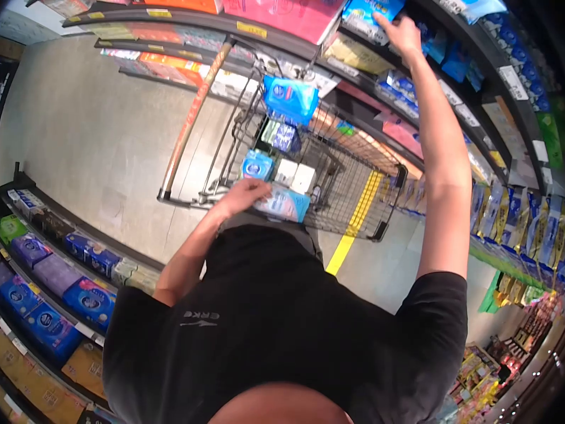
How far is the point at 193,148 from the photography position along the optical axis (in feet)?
4.098

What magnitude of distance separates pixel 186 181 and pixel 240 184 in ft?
3.187

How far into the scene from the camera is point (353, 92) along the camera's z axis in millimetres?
818

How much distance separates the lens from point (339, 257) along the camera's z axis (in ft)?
5.072

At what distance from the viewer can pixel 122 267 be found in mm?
1101

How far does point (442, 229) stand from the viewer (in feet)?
0.684

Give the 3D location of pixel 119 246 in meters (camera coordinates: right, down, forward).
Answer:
(-1.229, 0.262, 1.295)

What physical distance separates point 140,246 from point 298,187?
1343mm

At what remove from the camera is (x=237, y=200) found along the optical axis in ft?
1.448

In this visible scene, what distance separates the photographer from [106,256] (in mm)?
1092

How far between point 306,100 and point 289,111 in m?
0.062

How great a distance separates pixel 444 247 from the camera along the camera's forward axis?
0.199 meters

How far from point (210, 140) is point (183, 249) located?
3.352 ft

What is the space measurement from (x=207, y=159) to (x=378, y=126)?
100.6 centimetres

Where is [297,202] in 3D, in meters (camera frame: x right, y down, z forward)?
(0.045, -0.027, 0.645)

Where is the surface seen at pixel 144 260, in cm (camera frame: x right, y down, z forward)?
(-98.2, 35.1, 130.0)

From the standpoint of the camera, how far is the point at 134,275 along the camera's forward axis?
3.658ft

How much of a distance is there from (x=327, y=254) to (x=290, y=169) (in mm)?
1006
